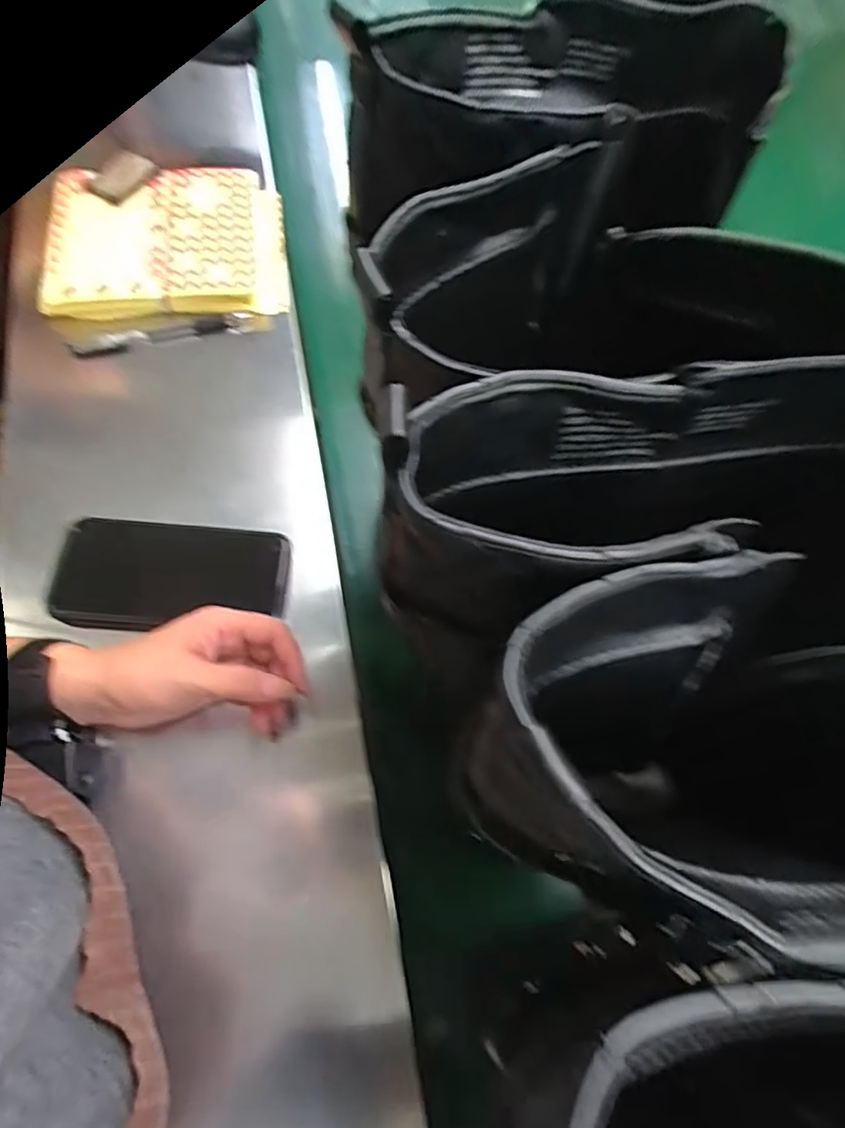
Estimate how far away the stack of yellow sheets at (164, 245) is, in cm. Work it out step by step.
Edge pixels: (43, 246), (284, 243)
True size ≈ 21.4 cm
Size in the image = √((284 − 43)² + (246 − 243)²) = 241 px
Focal length ≈ 610 px
Depth = focal length × true size / size in the image = 610 × 21.4 / 241 = 54.2 cm
